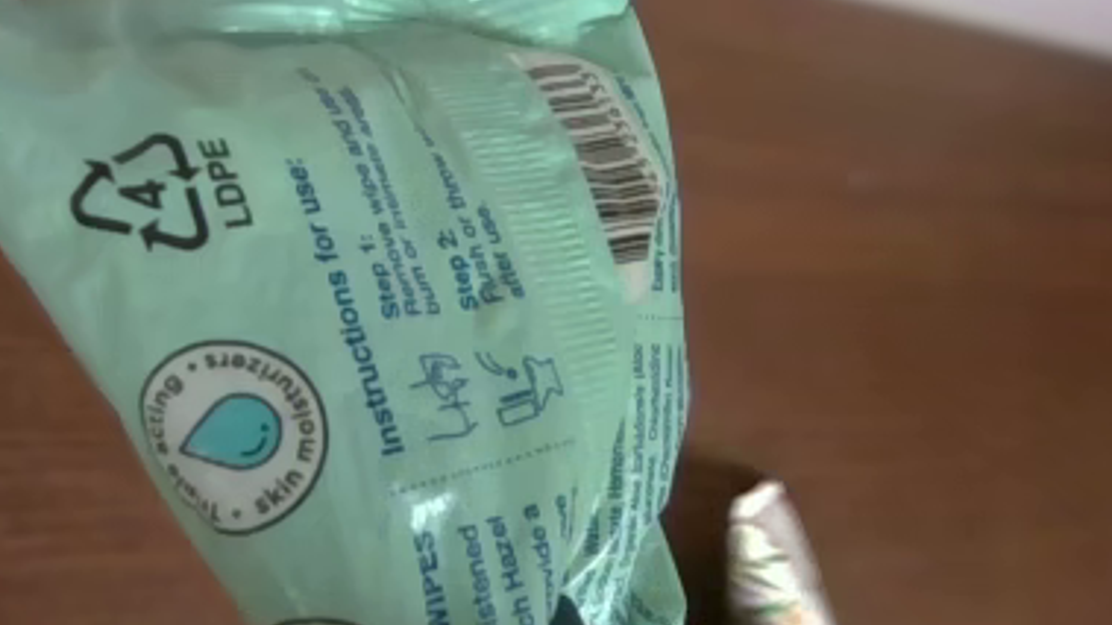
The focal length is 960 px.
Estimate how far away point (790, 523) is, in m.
0.375
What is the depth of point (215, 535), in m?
0.069
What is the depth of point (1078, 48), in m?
0.600
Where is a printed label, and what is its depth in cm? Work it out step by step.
Position in the image: (233, 421)
Endpoints: (166, 358), (303, 495)
Size in the image = sqrt((303 - 166)**2 + (495 - 358)**2) = 194 px
True size ~ 1.4 cm
Depth = focal length * true size / size in the image = 960 * 1.4 / 194 = 6.9 cm
